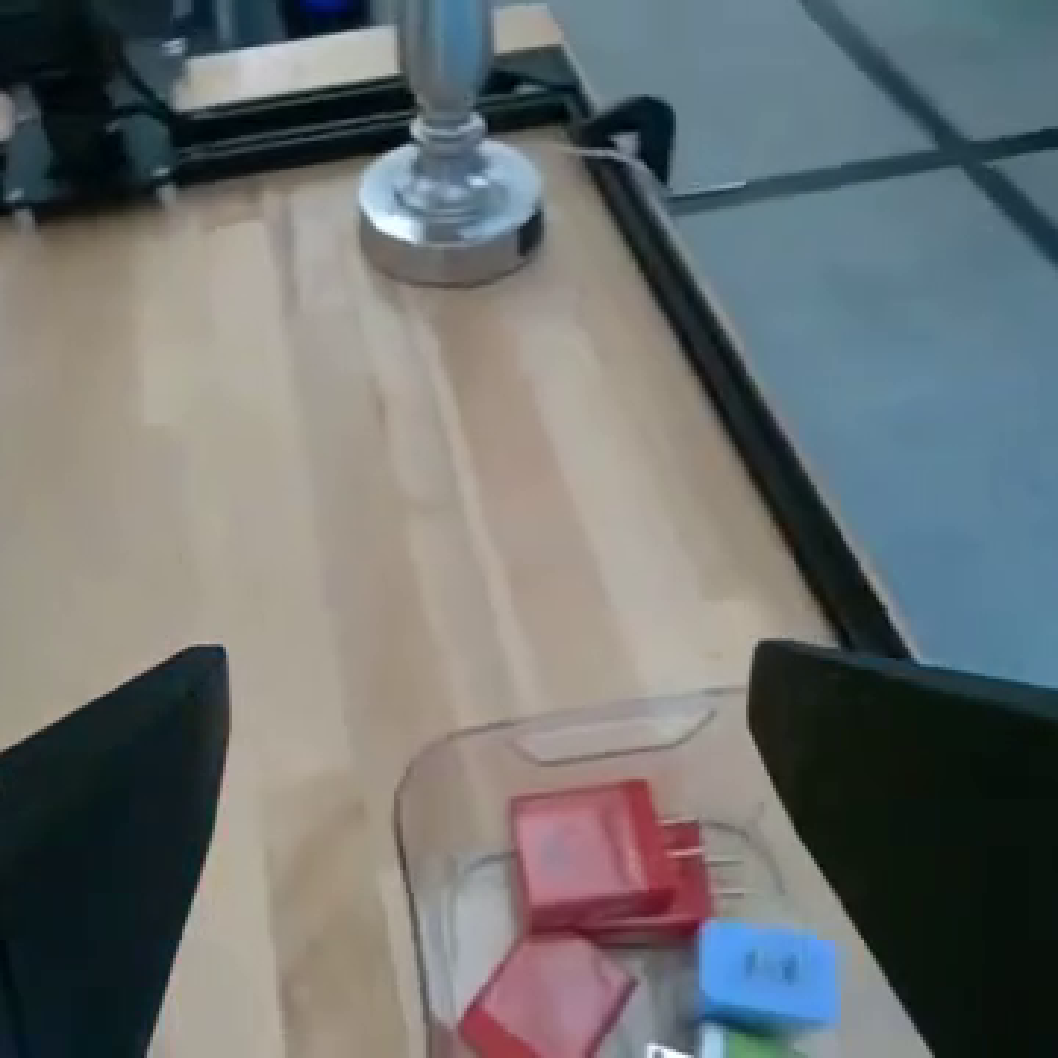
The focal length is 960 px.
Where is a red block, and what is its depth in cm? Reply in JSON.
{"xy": [598, 868], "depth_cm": 35.6}
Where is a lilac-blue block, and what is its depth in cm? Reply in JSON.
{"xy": [765, 965], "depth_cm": 33.1}
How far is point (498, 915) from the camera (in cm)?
40.1
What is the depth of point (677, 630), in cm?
47.4
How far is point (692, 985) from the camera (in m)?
0.343
